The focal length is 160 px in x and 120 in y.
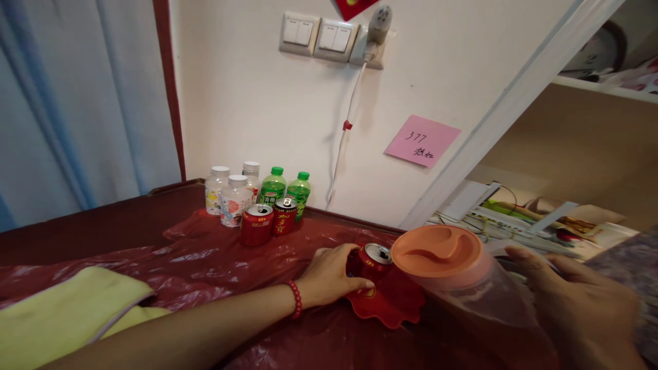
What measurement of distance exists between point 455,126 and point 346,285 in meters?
0.53

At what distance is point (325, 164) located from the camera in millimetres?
509

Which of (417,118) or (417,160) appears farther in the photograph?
(417,160)

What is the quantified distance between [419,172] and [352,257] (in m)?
0.36

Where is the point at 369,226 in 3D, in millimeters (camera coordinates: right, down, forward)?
(156, 189, 549)

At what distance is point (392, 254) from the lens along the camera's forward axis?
0.27 m

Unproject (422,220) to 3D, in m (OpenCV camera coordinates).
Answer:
(0.338, 0.162, 0.550)

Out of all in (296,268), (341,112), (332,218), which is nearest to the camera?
(296,268)

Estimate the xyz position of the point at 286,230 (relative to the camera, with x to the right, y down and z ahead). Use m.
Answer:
(-0.097, 0.160, 0.421)

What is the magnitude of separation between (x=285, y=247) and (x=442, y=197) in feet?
1.64

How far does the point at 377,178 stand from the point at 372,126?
196 millimetres

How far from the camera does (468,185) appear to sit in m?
0.53

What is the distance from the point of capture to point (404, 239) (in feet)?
0.91

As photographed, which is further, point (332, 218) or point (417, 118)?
point (332, 218)

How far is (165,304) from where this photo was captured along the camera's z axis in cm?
24.6

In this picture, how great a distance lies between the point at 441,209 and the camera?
0.59 m

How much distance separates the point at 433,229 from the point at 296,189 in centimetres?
34.9

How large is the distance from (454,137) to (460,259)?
401 millimetres

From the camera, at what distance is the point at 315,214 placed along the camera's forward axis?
1.867 ft

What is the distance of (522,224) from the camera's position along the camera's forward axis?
639 millimetres

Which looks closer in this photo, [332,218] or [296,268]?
[296,268]

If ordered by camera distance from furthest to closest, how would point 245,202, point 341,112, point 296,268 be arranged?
point 341,112
point 245,202
point 296,268

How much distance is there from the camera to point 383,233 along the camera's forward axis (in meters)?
0.53
